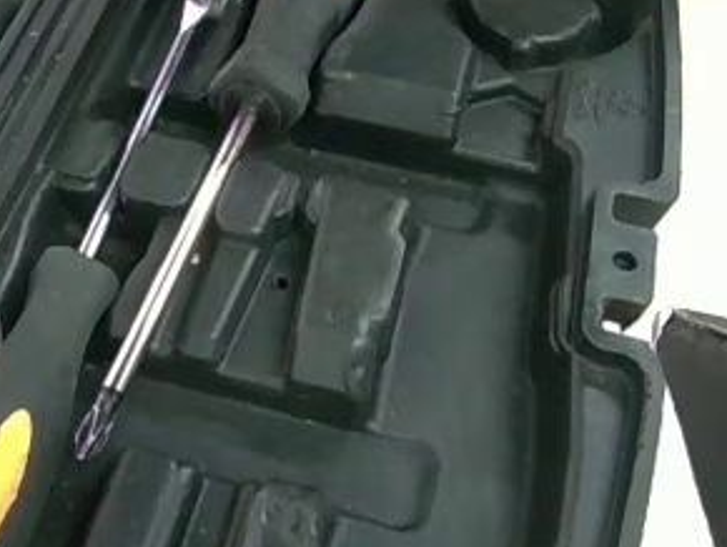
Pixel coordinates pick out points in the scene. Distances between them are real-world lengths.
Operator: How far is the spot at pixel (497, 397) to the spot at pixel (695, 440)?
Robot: approximately 11.1 cm
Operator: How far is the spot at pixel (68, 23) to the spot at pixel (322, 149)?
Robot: approximately 6.9 cm
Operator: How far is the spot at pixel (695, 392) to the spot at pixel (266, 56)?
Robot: approximately 15.9 cm
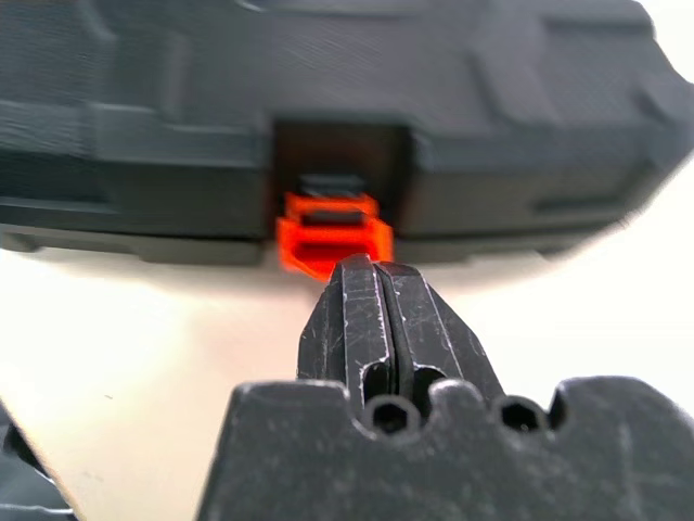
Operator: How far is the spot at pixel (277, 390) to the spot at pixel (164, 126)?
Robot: approximately 7.8 cm
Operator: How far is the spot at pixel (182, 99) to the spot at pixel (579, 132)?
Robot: approximately 10.5 cm
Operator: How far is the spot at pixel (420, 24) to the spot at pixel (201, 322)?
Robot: approximately 11.0 cm
